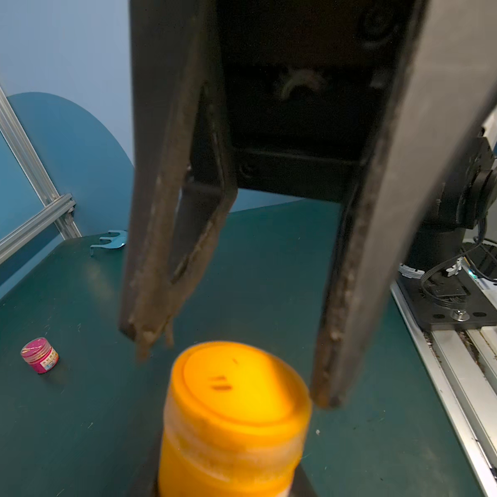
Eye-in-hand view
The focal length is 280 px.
The orange lid measures 3.2 cm across.
From the lens, the orange lid is about 6.5 cm away.
